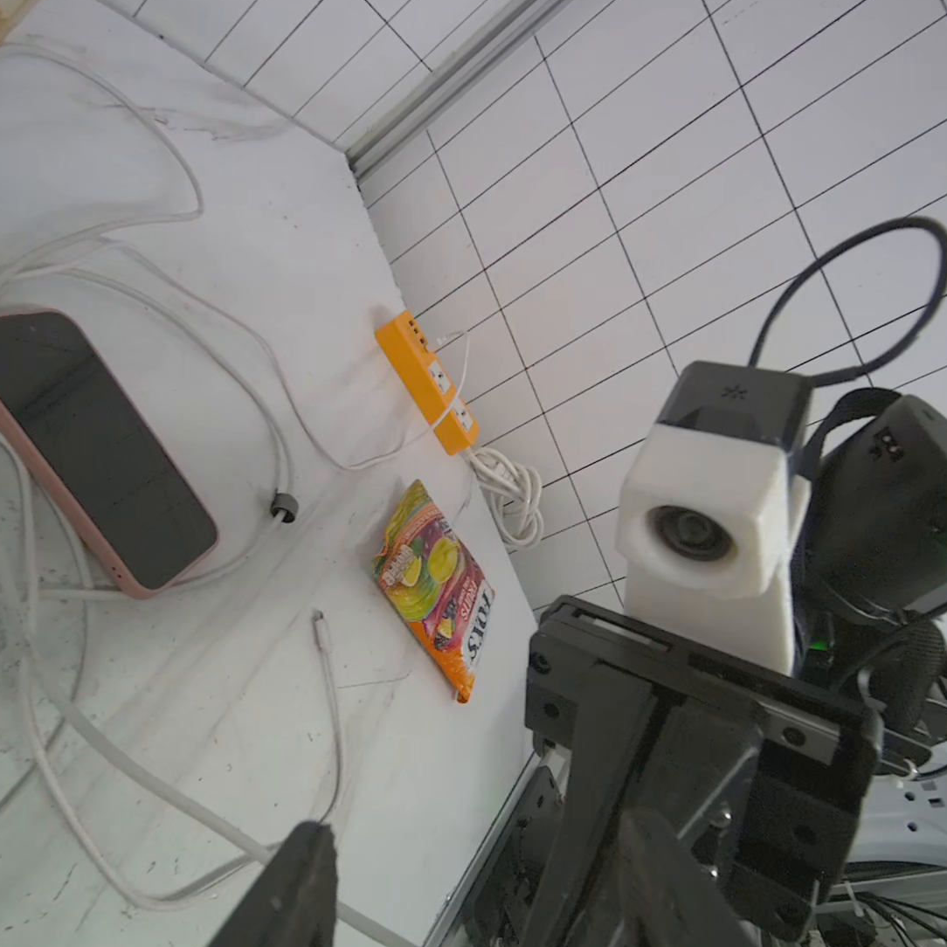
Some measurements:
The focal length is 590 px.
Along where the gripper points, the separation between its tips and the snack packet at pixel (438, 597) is 36.8 cm.
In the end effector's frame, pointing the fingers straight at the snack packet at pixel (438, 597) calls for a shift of 0.9 cm left and 21.6 cm down.
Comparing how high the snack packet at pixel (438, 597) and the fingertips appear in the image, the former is higher.
